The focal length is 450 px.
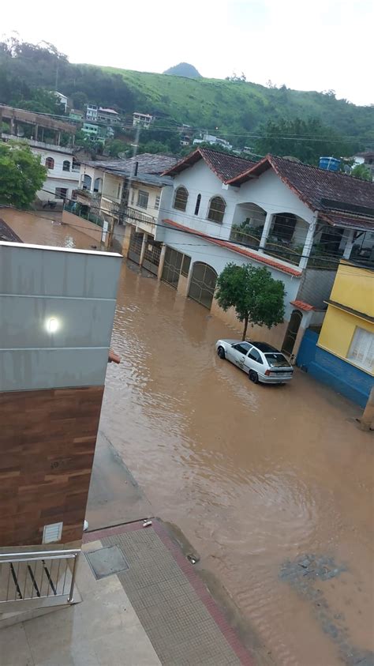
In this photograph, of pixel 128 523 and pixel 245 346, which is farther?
pixel 245 346

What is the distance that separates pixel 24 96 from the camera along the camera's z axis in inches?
2579

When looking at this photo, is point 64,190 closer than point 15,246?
No

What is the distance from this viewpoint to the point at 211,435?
1172 cm

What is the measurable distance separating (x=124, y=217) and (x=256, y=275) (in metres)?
15.0

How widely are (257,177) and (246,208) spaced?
1775 millimetres

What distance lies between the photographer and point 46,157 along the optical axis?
4228 centimetres

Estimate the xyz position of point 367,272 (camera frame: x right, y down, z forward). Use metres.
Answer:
(5.79, -1.93, 14.37)

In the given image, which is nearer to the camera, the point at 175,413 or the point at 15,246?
the point at 15,246

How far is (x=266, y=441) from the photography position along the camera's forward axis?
11.9 metres

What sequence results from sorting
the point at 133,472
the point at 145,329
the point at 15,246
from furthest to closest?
the point at 145,329, the point at 133,472, the point at 15,246

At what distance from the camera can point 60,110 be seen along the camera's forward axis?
64500mm

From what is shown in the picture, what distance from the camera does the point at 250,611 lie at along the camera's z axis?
7012 mm

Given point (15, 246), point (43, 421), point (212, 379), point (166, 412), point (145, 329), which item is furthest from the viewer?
point (145, 329)

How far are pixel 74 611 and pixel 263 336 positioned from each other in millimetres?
14091

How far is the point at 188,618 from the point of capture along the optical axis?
6.54m

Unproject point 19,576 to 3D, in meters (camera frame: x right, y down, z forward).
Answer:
(-2.18, 3.17, 5.83)

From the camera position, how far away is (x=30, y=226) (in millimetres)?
33438

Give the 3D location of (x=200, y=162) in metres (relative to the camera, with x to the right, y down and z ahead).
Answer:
(0.66, -8.66, 22.73)

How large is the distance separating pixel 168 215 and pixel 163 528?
19.9m

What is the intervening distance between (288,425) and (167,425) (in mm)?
3625

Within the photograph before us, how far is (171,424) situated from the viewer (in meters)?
11.9

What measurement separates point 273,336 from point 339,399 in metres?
4.15
